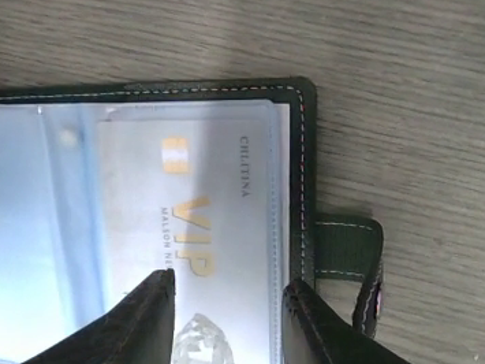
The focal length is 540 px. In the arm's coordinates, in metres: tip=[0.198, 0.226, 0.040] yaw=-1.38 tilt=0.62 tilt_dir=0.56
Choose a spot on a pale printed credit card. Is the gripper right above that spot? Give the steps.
Pale printed credit card: pixel (189, 192)
Where the gripper would land: (243, 262)
Gap right in the image: about -0.017 m
Gap up in the image: about 0.022 m
Image right, in the arm's axes = (cos(yaw), sin(yaw)) = (cos(-1.38), sin(-1.38)) = (0.190, -0.982)
Image up, in the arm's axes = (-sin(yaw), cos(yaw)) = (0.982, 0.190)
Move = gap right * image right + gap up * image up = -0.017 * (0.190, -0.982) + 0.022 * (0.982, 0.190) = (0.018, 0.021) m
New position = tip + move = (0.198, 0.226) + (0.018, 0.021) = (0.216, 0.247) m
Distance to move = sqrt(0.018^2 + 0.021^2) = 0.028 m
Lined up (within 0.02 m)? 0.028 >= 0.02, so no
